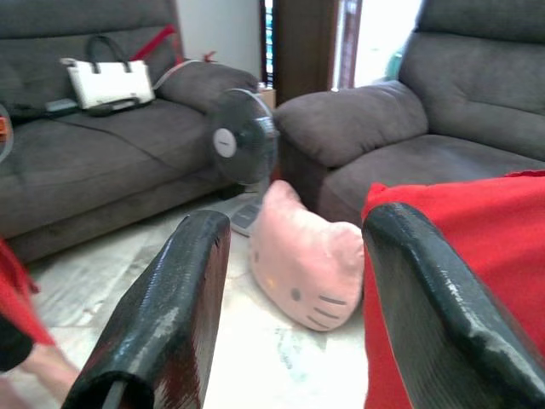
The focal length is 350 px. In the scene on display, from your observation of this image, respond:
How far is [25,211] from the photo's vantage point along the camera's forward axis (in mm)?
1039

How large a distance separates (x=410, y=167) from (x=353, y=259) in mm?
284

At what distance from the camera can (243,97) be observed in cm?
116.1

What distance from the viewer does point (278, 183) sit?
3.632ft

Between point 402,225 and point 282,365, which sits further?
point 282,365

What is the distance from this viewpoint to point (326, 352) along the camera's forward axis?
94.8cm

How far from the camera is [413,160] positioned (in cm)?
93.2

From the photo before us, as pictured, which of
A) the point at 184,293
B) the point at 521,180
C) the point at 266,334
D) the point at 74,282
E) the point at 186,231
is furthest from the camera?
the point at 74,282

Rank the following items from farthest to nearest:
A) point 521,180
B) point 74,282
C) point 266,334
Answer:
point 74,282
point 266,334
point 521,180

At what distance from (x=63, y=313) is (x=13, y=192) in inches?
15.55

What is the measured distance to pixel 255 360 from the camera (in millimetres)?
935

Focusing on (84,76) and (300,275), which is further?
(84,76)

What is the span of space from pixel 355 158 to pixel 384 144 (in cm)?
13.2

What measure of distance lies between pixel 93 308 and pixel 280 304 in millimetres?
591

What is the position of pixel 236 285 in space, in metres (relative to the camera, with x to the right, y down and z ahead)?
(-0.126, 0.271, 1.162)

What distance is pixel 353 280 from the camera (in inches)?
35.86

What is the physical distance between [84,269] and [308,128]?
3.057ft

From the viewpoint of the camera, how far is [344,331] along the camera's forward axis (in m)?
1.003

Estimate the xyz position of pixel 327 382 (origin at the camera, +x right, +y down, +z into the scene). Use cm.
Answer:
(13.7, 45.4, 87.8)

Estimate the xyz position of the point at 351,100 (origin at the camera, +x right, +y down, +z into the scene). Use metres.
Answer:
(0.237, -0.315, 1.052)

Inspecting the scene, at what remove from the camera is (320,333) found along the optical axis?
3.284 feet

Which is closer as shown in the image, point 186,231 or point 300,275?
point 186,231

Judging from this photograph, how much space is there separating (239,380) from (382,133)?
2.637ft
